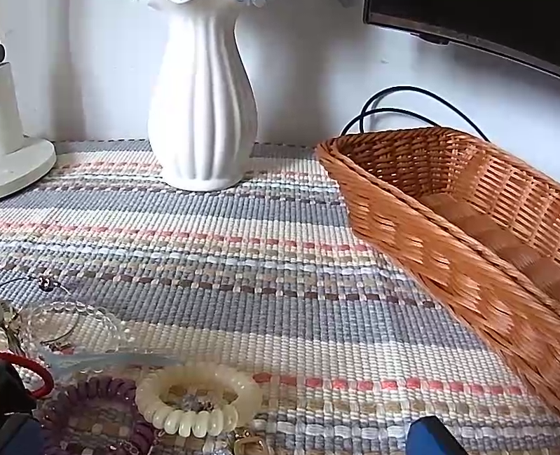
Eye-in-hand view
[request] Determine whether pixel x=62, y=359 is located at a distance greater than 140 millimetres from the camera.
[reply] yep
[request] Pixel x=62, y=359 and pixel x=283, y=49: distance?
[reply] approx 378 millimetres
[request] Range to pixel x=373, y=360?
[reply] I'd say 219 millimetres.
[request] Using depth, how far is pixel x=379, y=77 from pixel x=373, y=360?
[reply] 340 millimetres or so.
